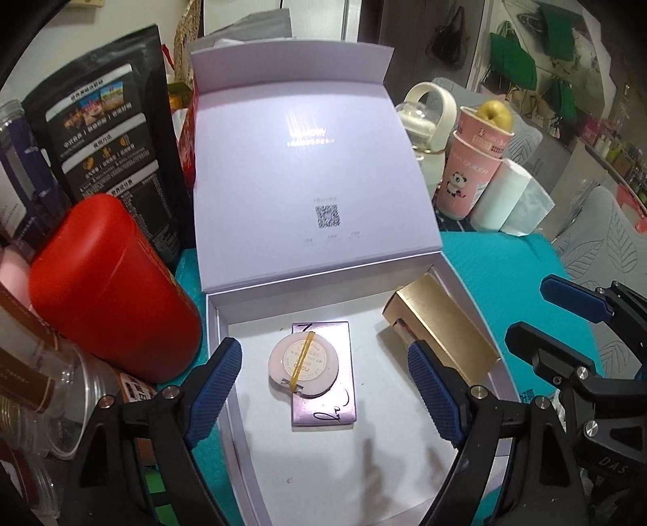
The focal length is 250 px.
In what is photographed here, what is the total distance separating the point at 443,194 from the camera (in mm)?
350

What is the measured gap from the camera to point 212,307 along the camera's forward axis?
0.189 m

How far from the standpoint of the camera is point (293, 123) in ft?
0.688

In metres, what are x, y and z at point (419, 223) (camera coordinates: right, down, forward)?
(0.093, -0.048, 0.222)

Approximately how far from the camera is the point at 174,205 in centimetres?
21.7

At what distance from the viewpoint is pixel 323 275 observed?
8.00 inches

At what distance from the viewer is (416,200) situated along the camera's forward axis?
0.735 feet

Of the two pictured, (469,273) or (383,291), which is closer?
(383,291)

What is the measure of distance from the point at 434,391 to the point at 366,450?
133 mm

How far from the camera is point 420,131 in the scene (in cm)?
23.4

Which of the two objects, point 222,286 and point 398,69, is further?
point 398,69

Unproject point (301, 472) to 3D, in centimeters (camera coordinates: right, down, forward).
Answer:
(-1.7, 15.8, 15.1)

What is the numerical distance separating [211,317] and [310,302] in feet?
0.302

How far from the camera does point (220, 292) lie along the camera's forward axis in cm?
18.4

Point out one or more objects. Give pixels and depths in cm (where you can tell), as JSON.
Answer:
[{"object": "black pouch", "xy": [118, 132]}, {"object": "red canister", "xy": [112, 292], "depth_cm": 10.6}, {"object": "small purple box", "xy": [344, 384], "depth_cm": 18.5}, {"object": "round pink compact", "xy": [308, 363], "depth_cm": 18.1}, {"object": "lilac gift box", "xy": [230, 404]}]

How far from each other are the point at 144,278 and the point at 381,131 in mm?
253

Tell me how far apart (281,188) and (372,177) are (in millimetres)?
85
